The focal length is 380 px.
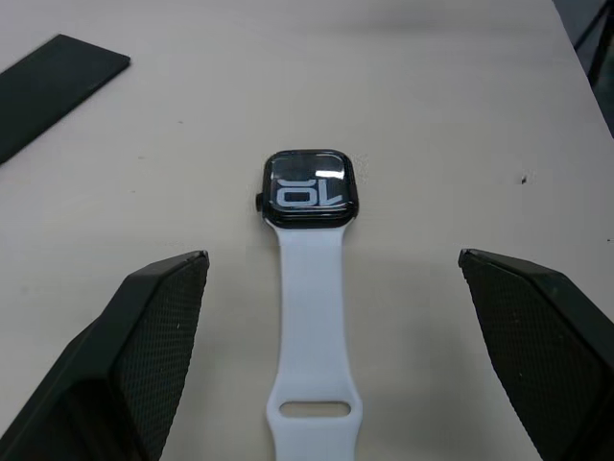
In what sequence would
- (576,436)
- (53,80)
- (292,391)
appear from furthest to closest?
(53,80) → (292,391) → (576,436)

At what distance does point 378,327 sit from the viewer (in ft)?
0.403

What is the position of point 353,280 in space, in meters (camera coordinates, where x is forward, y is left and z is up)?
(0.133, -0.018, -0.017)

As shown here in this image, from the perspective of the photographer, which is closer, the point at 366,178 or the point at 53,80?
the point at 366,178

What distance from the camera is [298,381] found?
0.115 metres

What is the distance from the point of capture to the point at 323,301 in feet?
0.420

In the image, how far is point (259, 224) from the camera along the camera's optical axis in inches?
5.83

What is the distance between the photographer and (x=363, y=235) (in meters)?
0.144

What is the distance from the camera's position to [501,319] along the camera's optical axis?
82 millimetres

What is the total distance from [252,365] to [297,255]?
0.040 metres

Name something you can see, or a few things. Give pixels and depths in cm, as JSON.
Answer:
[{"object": "white strap", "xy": [312, 347], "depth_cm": 12.0}, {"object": "watch", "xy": [308, 184], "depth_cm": 14.3}]

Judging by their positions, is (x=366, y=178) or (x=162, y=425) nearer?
(x=162, y=425)

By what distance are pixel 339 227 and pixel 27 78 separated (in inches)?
7.56

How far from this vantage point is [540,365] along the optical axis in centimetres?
6.9

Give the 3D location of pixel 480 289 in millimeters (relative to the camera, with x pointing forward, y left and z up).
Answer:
(92, -43, -14)

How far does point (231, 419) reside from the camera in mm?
108

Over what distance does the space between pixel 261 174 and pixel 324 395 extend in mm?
92

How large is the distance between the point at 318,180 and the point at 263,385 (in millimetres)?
75
